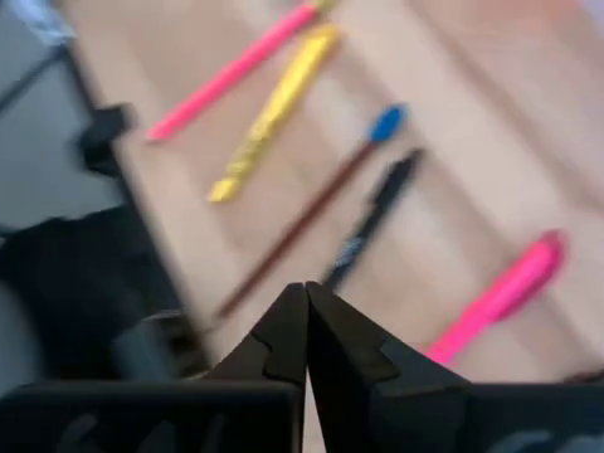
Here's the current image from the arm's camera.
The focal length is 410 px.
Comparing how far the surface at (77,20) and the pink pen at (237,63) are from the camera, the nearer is the pink pen at (237,63).
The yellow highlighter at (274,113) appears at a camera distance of 10.1 inches.
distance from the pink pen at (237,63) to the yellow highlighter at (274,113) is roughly 1.9 inches
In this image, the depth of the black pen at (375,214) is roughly 9.0 inches.
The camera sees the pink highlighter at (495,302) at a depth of 8.0 inches.
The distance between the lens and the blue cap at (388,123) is 9.2 inches.
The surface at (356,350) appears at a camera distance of 2.7 inches.
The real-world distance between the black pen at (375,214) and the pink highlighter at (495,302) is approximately 2.9 inches.
